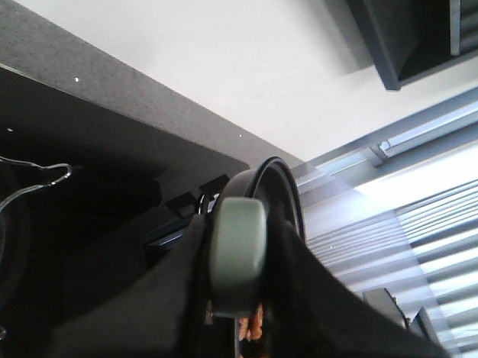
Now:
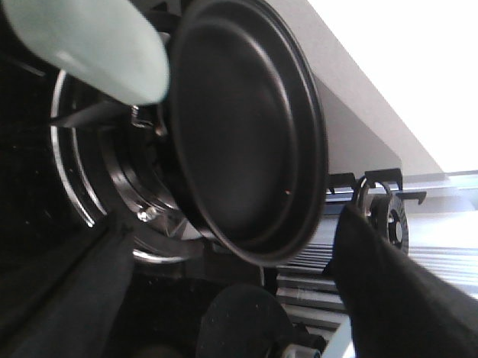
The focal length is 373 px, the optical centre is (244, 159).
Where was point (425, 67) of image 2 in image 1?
[231, 75]
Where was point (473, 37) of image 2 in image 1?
[254, 38]
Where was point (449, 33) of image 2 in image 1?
[233, 40]
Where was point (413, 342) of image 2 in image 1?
on the gripper
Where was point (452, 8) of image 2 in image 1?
[221, 17]
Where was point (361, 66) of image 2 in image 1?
[174, 88]
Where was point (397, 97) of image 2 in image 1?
[224, 108]
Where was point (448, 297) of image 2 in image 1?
on the gripper
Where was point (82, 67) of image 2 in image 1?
moved
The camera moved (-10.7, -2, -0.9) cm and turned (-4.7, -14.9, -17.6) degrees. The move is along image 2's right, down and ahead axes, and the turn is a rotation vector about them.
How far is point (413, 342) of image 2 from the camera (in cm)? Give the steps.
Same point in image 1: it moves with the camera, so can't triangulate
Estimated depth: about 7.5 cm
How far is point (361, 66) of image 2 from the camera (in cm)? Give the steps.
Same point in image 1: (174, 88)
Lens distortion: small
Without the rotation = (174, 88) rotated by (4.7, 14.9, 17.6) degrees = (300, 53)
Parallax in x = 300 - 361 = -61 px
Pixels from centre = 300 - 244 = 56 px
Depth = (focal length * move right - pixels from centre * move ahead) / parallax = (373 * (-10.7) - 56 * (-0.9)) / (-61) = (-3991.1 - (-50.4)) / (-61) = -3940.7 / (-61) = 64.6 cm
